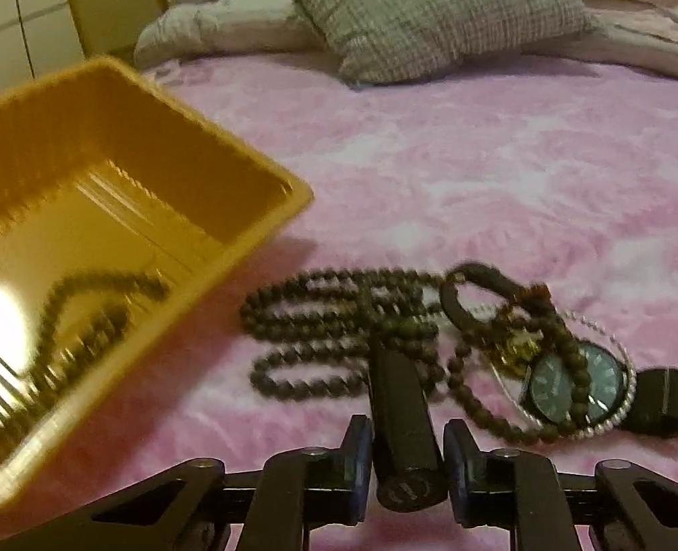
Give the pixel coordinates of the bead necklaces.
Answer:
(334, 327)

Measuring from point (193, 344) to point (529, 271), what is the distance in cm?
20.3

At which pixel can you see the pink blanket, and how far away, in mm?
(612,180), 392 mm

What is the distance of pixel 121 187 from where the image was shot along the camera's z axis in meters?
0.358

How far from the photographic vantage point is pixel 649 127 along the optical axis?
0.499 meters

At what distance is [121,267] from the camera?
12.06 inches

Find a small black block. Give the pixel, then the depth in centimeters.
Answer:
[665,393], 17.6 centimeters

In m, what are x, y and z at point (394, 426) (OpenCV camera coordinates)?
(0.015, 0.041, 0.132)

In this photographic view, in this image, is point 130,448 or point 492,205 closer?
point 130,448

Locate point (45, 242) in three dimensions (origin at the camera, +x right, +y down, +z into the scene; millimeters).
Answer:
(-199, -25, 299)

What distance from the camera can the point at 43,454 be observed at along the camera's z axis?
151 millimetres

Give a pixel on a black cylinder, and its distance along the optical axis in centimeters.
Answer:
(401, 416), 13.6 centimeters

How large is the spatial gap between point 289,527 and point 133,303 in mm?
248

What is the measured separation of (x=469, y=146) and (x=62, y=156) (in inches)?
14.29

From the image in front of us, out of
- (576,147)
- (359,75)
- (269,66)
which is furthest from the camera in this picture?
(269,66)

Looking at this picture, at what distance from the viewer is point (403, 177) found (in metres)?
0.422

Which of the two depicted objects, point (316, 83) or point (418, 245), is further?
point (316, 83)

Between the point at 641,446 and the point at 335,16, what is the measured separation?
0.696 metres

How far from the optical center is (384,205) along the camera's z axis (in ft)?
1.258

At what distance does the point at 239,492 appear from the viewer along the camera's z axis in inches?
3.35

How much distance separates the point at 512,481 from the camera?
85mm

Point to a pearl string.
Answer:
(631, 392)
